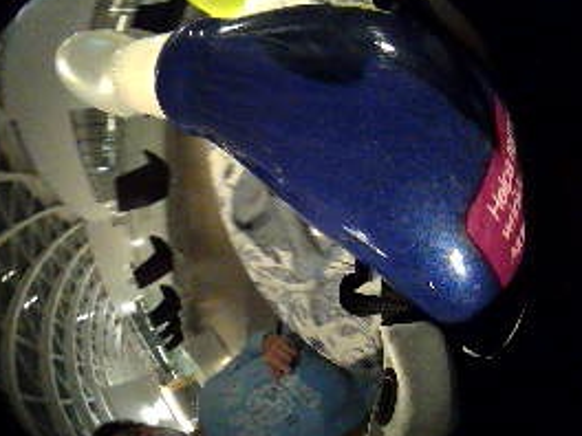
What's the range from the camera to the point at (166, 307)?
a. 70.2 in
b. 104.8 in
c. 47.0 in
b.
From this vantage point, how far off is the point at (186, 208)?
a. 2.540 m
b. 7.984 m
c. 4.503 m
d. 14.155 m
a.
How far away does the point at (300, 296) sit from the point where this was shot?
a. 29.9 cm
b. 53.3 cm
a.
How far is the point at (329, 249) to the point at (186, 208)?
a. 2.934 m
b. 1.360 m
a.
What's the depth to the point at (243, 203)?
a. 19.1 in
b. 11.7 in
b.
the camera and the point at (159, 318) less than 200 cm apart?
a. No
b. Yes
a.
